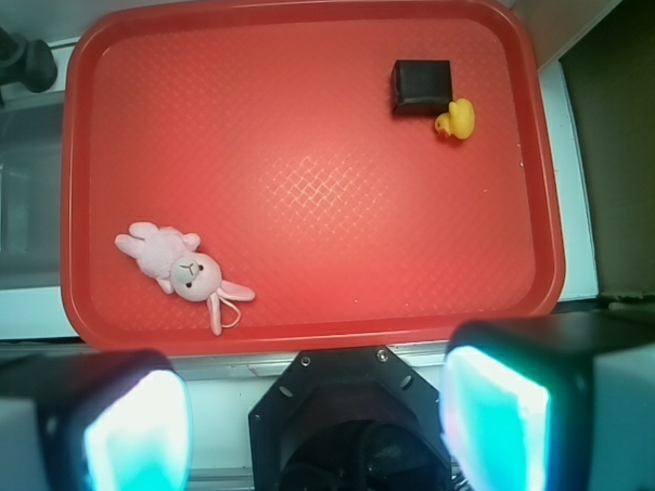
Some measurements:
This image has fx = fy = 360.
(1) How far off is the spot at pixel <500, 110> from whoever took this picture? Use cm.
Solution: 31.2cm
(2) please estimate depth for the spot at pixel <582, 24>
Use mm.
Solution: 239mm
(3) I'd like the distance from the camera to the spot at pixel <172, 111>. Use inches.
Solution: 11.6in
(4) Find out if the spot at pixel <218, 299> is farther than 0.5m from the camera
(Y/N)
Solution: N
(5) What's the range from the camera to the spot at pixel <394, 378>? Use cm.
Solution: 26.3cm
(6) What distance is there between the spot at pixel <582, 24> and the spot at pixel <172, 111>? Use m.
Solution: 0.324m
